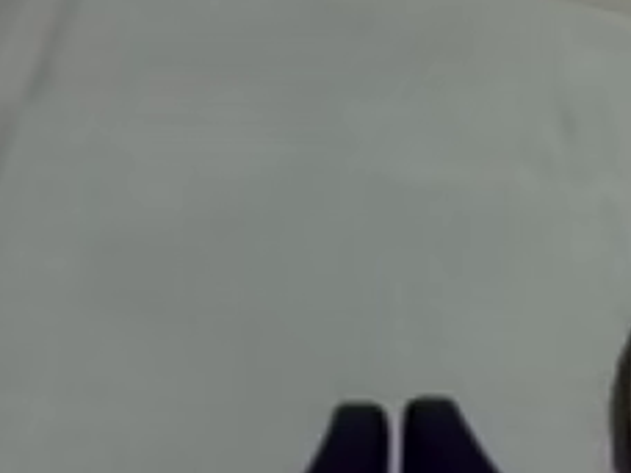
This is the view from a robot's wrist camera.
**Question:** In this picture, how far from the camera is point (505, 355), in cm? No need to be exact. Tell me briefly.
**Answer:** The z-distance from the camera to point (505, 355) is 42 centimetres.

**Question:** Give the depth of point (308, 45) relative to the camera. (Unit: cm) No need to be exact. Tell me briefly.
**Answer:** Measured from the camera, point (308, 45) is 57 centimetres away.

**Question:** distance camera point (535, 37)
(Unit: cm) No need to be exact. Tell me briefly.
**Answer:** The z-distance from the camera to point (535, 37) is 64 centimetres.

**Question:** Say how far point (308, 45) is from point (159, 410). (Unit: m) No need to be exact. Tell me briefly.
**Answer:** Between point (308, 45) and point (159, 410), the distance is 0.27 metres.

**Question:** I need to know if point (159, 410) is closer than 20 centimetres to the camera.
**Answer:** Nope.

